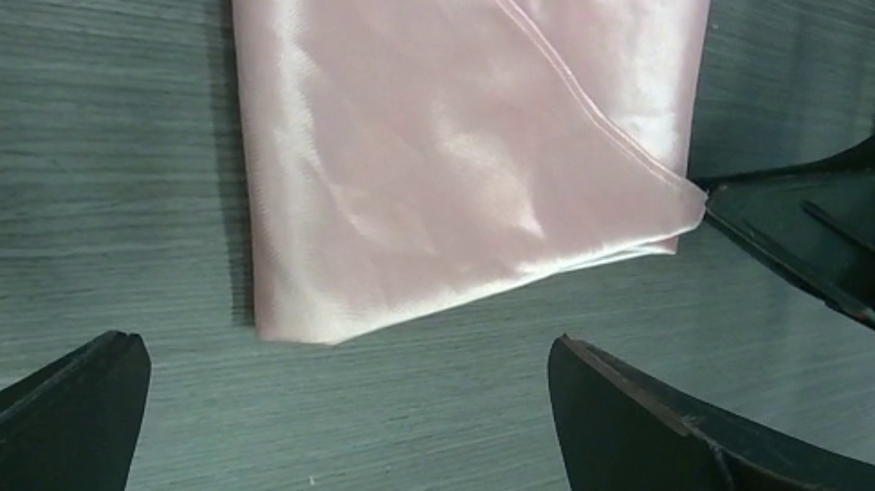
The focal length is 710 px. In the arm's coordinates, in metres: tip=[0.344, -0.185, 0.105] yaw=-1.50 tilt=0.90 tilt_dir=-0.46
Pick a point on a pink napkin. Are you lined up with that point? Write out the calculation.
Pink napkin: pixel (471, 9)
Where the gripper would land if lowered straight down: (194, 293)
Error right in the picture ≈ 0.107 m
Error up in the picture ≈ 0.099 m
Picture right, in the arm's axes = (cos(yaw), sin(yaw)) = (cos(-1.50), sin(-1.50)) = (0.071, -0.997)
Picture up, in the arm's axes = (-sin(yaw), cos(yaw)) = (0.997, 0.071)
Move = error right · picture right + error up · picture up = 0.107 · (0.071, -0.997) + 0.099 · (0.997, 0.071) = (0.106, -0.100) m
Target = tip + move = (0.344, -0.185) + (0.106, -0.100) = (0.450, -0.285) m
Length of the move = √(0.106² + (-0.100)²) = 0.146 m
Lined up (within 0.02 m)? 0.146 ≥ 0.02, so no
